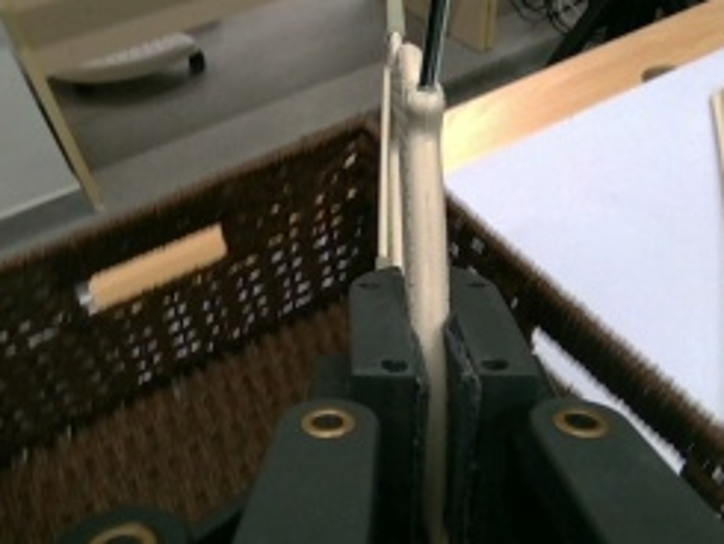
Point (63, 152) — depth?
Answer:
Looks like 137.5 centimeters.
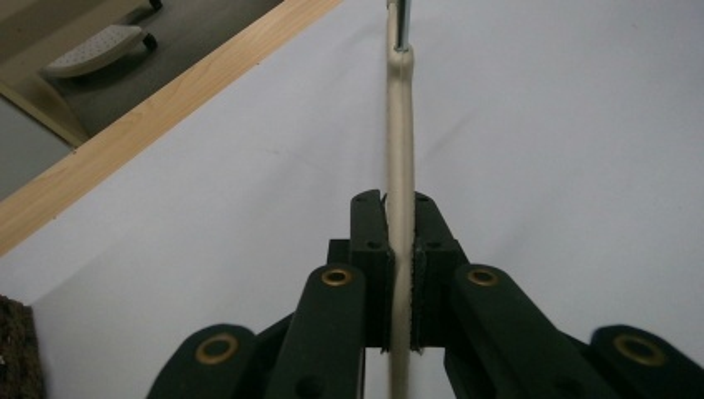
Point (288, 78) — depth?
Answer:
Looks like 29.3 centimeters.
